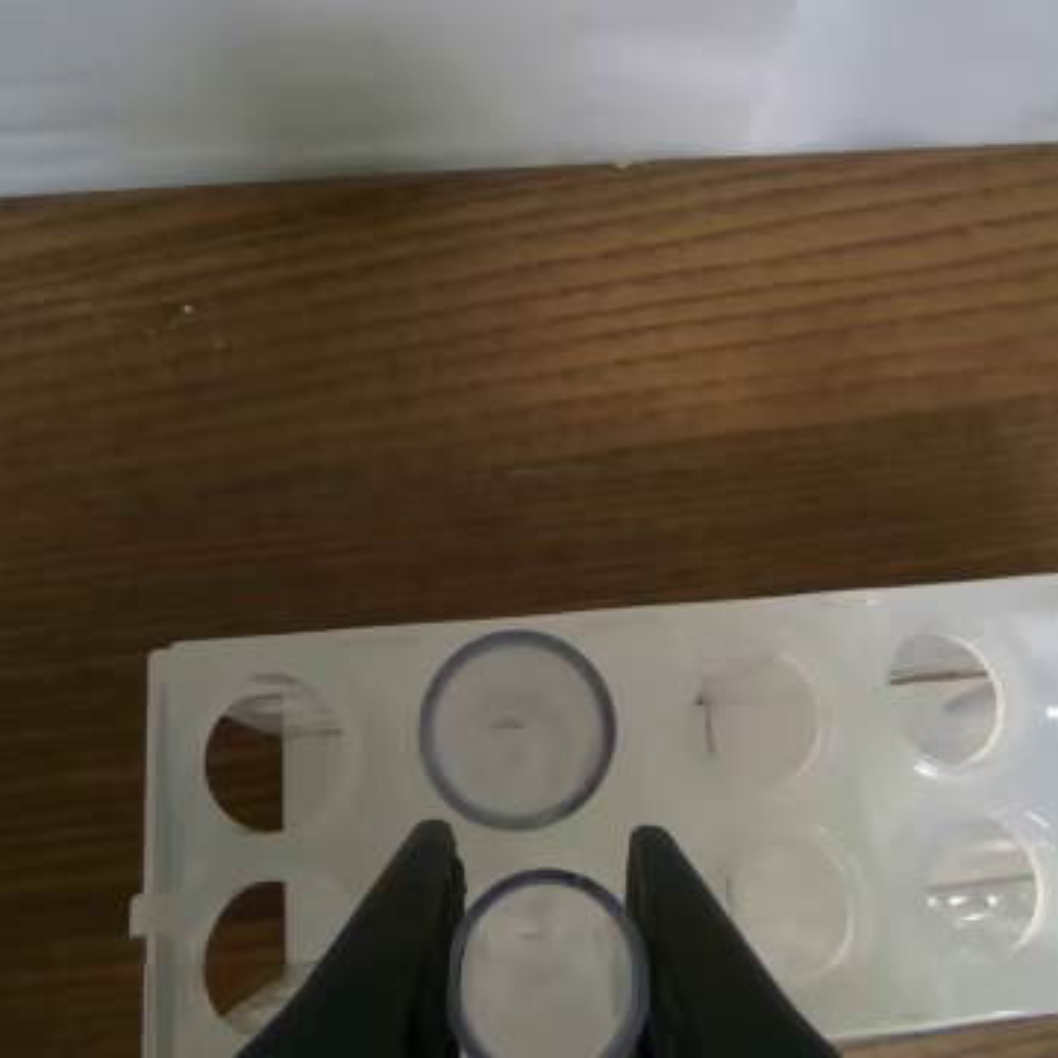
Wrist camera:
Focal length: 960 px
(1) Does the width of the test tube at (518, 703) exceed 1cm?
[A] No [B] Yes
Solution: B
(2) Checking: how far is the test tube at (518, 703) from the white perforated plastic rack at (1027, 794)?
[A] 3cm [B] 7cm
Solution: B
